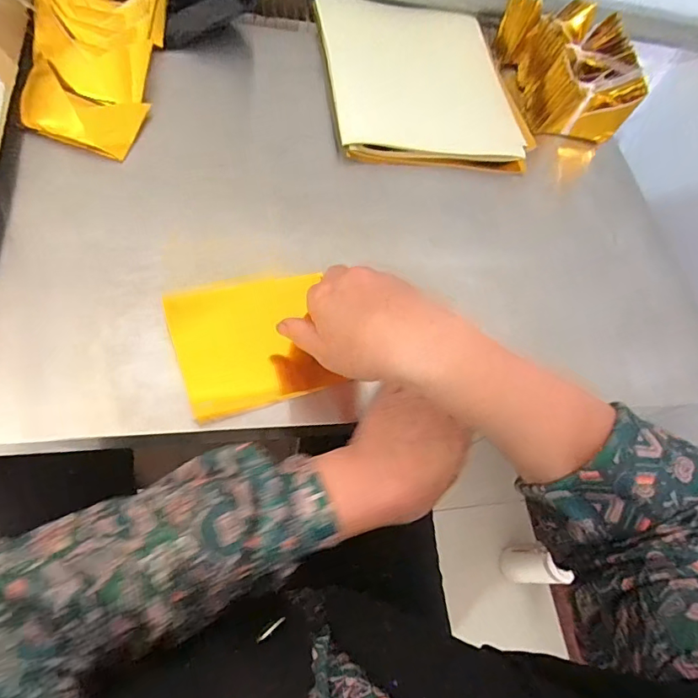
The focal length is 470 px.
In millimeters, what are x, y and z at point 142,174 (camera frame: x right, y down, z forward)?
(-191, -160, 435)

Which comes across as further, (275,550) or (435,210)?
(435,210)

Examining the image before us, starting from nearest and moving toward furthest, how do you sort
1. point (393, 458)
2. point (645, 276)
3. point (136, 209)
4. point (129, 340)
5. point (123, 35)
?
point (393, 458) < point (129, 340) < point (136, 209) < point (123, 35) < point (645, 276)

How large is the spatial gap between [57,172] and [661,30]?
2.964 feet

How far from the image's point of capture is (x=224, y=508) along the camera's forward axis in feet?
0.863

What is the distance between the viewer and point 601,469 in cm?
27.3

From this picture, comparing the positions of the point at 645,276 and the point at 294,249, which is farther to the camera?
the point at 645,276

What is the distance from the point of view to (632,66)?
1.858ft

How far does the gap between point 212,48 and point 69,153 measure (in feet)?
0.722

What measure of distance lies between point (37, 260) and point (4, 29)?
0.220 metres

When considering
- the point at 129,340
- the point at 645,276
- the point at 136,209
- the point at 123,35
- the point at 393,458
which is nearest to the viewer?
the point at 393,458

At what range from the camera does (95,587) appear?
218mm

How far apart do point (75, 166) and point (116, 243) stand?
0.316 ft

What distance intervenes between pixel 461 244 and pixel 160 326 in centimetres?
30.4

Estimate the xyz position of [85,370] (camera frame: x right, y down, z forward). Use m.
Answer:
(-0.202, 0.017, 0.352)

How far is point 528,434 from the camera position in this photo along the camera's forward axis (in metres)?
0.279

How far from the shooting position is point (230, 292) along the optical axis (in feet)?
1.331

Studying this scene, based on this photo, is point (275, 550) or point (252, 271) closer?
point (275, 550)

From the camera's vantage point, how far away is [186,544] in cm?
24.3

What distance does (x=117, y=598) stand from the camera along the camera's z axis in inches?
8.76

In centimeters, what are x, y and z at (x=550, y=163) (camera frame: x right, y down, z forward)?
(24.1, -22.1, 58.7)

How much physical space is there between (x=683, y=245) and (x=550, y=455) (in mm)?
654

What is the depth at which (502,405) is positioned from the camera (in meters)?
0.279
